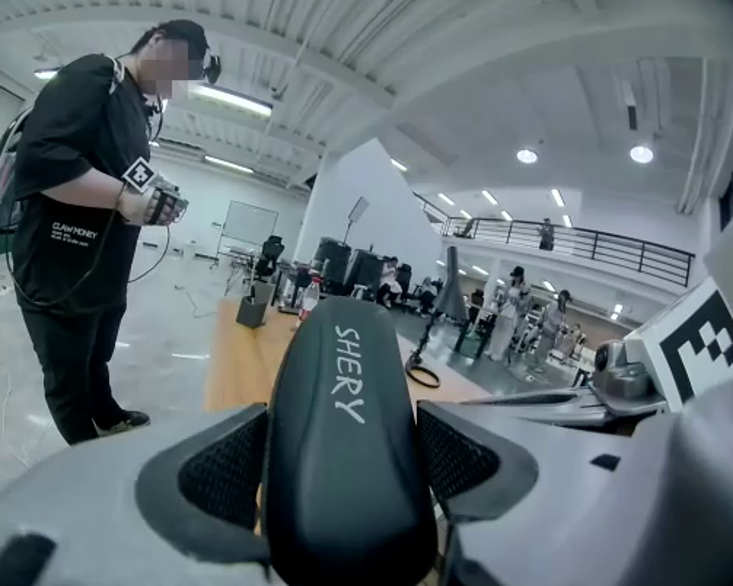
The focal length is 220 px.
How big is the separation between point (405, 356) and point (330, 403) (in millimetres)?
969

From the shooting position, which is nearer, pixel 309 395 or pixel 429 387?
pixel 309 395

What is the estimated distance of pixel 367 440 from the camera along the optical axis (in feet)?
0.252

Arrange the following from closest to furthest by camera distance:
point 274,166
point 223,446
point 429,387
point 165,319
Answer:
1. point 223,446
2. point 429,387
3. point 165,319
4. point 274,166

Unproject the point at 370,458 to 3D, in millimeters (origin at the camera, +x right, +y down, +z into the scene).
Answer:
(3, 64, 73)

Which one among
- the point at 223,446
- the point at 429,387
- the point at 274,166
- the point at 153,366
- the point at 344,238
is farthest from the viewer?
the point at 274,166

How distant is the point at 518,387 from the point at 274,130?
5.430m

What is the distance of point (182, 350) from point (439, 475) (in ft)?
7.384

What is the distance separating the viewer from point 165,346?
1462mm

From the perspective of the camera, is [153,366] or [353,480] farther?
[153,366]

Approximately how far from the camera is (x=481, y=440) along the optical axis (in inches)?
2.48

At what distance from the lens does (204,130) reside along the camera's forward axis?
3.191 meters

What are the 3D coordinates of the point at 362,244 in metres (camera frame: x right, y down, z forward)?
(-0.077, -0.958, 4.258)

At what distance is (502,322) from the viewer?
11.675 ft

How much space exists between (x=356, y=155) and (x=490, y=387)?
166.87 inches

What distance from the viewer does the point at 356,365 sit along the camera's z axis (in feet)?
0.319

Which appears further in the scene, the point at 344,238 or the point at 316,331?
the point at 344,238

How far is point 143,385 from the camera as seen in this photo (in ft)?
3.223

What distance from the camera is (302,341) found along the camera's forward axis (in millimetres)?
102

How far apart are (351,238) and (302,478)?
4.165m

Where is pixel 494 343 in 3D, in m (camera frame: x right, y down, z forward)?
(2.275, 0.870, 3.610)

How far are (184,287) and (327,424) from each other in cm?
396.0

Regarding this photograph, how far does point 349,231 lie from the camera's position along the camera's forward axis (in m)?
3.674
